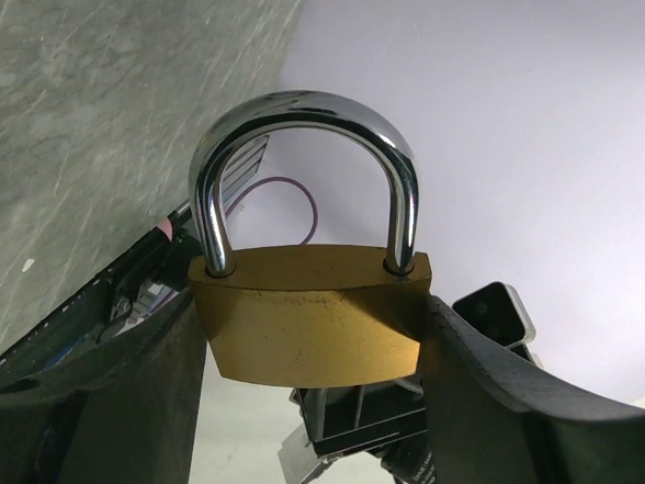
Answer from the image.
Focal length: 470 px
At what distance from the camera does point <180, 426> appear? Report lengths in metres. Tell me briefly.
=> Point <180, 426> appears at a camera distance of 0.111 metres.
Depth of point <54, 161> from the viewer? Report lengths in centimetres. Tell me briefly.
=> Point <54, 161> sits 27.8 centimetres from the camera.
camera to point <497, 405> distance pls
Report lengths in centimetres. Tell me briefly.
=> The depth of point <497, 405> is 7.4 centimetres.
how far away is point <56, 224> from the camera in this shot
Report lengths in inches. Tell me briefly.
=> Point <56, 224> lies at roughly 12.3 inches from the camera.
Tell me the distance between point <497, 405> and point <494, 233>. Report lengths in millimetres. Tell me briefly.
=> Going straight from point <497, 405> to point <494, 233> covers 702 millimetres.
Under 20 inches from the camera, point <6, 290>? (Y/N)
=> Y
